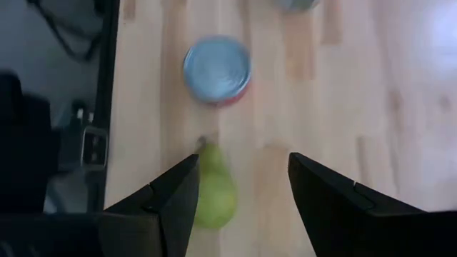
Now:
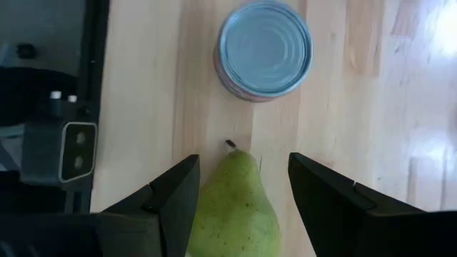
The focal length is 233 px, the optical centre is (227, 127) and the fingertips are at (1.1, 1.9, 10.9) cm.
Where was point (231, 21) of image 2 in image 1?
[189, 54]
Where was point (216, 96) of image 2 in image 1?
[190, 107]
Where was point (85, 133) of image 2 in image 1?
[99, 137]
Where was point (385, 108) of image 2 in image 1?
[326, 100]
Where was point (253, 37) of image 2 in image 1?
[207, 62]
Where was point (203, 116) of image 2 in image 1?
[182, 122]
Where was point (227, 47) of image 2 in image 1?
[189, 71]
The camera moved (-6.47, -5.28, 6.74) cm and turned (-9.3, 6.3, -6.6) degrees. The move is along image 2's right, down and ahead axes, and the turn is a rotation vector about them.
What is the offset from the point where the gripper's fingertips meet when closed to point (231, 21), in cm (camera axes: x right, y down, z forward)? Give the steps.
Same point in image 1: (189, 54)
Lens distortion: small
Corrected for the turn = (189, 54) rotated by (9.3, -6.3, 6.6) degrees = (170, 2)
Shift in x = 170 - 231 = -61 px
Pixels from centre = 170 - 227 = -57 px
Depth = (focal length × move right - pixels from centre × move ahead) / shift = (233 × (-6.47) - (-57) × 6.74) / (-61) = (-1507.51 - (-384.18)) / (-61) = -1123.33 / (-61) = 18.4 cm
Right of the camera = (x - centre x) × depth / focal length = (231 - 227) × 18.4 / 233 = 0.3 cm
Down from the camera = (y - centre y) × depth / focal length = (21 - 127) × 18.4 / 233 = -8.4 cm
From the fingertips = (right, down, depth) - fingertips = (0.3, -8.4, 18.4) - (1.1, 1.9, 10.9) = (-0.8, -10.3, 7.5) cm
Between the fingers? no
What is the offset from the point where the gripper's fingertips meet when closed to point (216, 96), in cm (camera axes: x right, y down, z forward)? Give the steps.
Same point in image 1: (190, 107)
Lens distortion: small
Corrected for the turn = (190, 107) rotated by (9.3, -6.3, 6.6) degrees = (167, 61)
Shift in x = 167 - 216 = -49 px
Pixels from centre = 167 - 227 = -60 px
Depth = (focal length × move right - pixels from centre × move ahead) / shift = (233 × (-6.47) - (-60) × 6.74) / (-49) = (-1507.51 - (-404.4)) / (-49) = -1103.11 / (-49) = 22.5 cm
Right of the camera = (x - centre x) × depth / focal length = (216 - 227) × 22.5 / 233 = -1.1 cm
Down from the camera = (y - centre y) × depth / focal length = (96 - 127) × 22.5 / 233 = -3.0 cm
From the fingertips = (right, down, depth) - fingertips = (-1.1, -3.0, 22.5) - (1.1, 1.9, 10.9) = (-2.2, -4.9, 11.6) cm
Between the fingers? no
